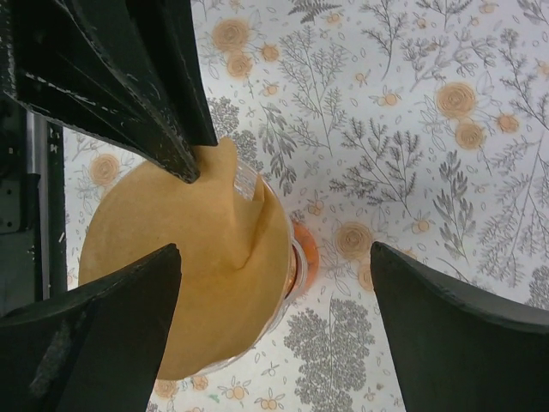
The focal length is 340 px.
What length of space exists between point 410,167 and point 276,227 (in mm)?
250

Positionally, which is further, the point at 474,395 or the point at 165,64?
the point at 165,64

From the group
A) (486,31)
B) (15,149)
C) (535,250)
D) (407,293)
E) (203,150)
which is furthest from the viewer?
(15,149)

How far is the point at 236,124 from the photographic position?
0.38 m

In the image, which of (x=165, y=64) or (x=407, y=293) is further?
(x=165, y=64)

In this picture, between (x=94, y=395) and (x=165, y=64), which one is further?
(x=165, y=64)

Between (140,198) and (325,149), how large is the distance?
238mm

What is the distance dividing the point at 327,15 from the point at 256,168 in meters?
0.20

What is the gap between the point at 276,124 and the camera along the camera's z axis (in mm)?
377

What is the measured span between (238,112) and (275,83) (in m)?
0.05

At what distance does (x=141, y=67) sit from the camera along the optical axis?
0.12 meters

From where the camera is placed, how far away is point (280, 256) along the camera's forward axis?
0.462ft

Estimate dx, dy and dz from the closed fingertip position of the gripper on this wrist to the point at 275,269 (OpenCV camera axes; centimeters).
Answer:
(0.1, 0.6, -0.9)

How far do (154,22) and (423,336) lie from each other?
141 mm

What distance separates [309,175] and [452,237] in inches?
6.22

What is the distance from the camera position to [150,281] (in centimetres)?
11.3

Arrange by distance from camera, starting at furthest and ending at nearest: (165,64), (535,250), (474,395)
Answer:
1. (535,250)
2. (165,64)
3. (474,395)

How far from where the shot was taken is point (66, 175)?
1.344 feet

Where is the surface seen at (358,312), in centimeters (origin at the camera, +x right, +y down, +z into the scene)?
(8.2, 10.5, 34.0)

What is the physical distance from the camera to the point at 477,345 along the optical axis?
2.73 inches

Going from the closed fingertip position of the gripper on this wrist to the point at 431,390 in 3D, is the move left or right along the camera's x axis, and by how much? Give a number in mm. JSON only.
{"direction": "right", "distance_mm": 44}

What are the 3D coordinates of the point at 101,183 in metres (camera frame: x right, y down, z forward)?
(-0.212, -0.032, 0.401)

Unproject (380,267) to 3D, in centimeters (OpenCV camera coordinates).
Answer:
(4.2, 2.3, 13.6)

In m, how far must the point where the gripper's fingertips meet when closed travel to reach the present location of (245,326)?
0.03

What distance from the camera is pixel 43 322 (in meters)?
0.07

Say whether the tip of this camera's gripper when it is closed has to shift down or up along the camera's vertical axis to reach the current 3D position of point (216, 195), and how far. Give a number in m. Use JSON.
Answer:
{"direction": "up", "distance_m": 0.027}

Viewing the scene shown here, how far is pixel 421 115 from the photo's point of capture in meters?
0.35
